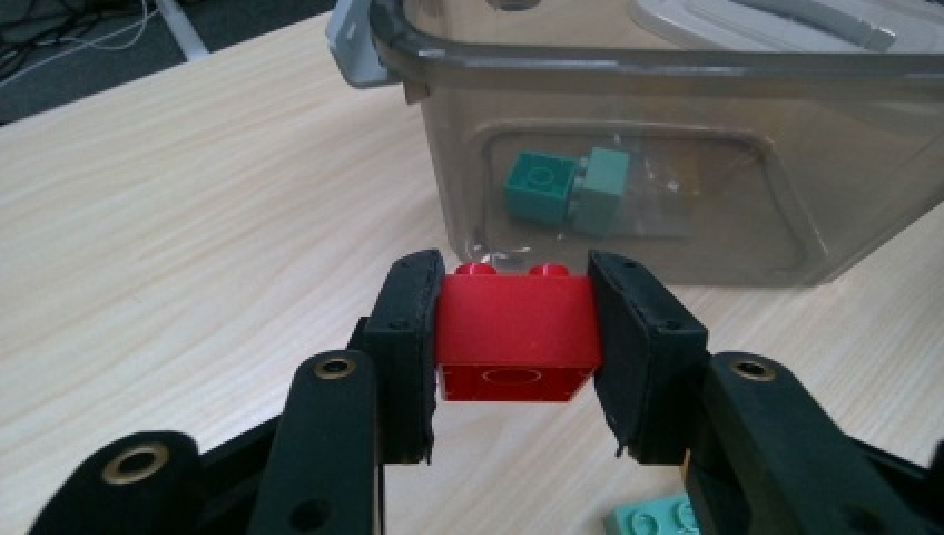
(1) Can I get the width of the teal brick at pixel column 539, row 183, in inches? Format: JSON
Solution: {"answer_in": 1.0}
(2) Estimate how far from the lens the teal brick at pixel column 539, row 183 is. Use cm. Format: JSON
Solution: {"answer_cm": 18.3}
